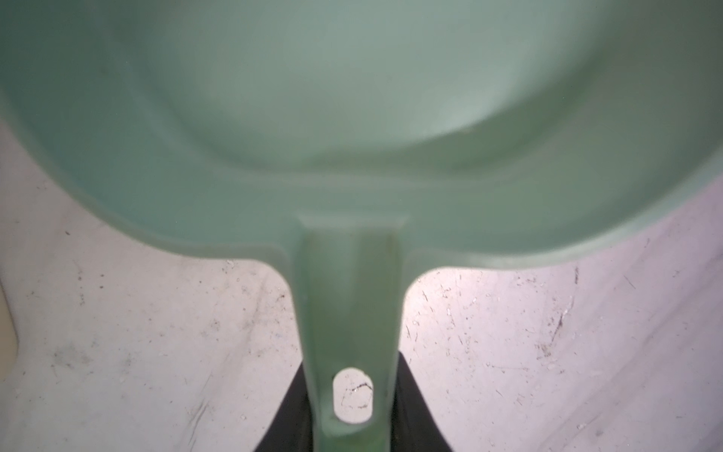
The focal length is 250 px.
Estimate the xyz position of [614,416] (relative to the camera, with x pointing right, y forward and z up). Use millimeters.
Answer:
(202, 198, -141)

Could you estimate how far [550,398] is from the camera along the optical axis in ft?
0.626

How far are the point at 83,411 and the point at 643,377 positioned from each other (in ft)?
1.329

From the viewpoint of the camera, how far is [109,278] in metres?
0.154

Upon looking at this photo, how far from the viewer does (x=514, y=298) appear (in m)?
0.168

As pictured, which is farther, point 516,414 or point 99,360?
point 516,414

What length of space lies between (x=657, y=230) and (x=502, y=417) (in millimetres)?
159

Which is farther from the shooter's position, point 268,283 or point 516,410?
point 516,410

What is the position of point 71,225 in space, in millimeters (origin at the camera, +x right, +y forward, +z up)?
(-162, 145, -2)

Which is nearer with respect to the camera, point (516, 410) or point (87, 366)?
point (87, 366)

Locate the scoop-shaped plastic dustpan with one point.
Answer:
(352,117)

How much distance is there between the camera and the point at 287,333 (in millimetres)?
168

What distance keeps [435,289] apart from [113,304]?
0.203 metres

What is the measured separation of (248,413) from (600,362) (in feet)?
0.843

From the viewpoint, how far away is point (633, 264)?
0.545 ft

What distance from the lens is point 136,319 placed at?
161 millimetres

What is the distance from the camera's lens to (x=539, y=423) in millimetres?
196

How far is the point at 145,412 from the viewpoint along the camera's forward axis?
179mm
